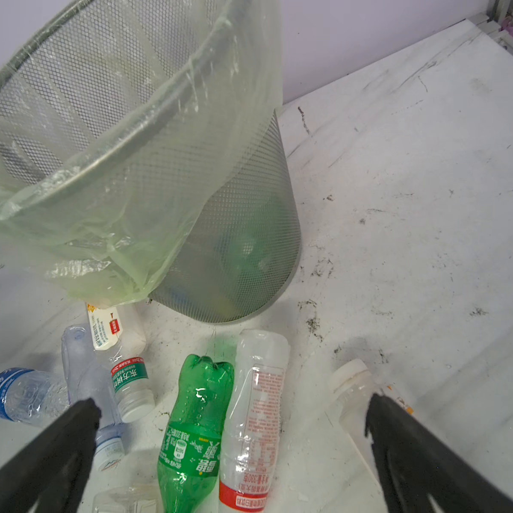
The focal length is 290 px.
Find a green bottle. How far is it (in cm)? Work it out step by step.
Location: (190, 449)
Opposite edges: (165, 430), (220, 440)
Size in pixels = √((220 - 165)² + (440 - 430)²) = 56 px
Physical size ≈ 5.6 cm
Depth = focal length · physical size / size in pixels = 290 · 5.6 / 56 = 29.0 cm
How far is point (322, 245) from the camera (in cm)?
37.5
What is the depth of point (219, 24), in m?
0.138
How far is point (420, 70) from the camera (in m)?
0.440
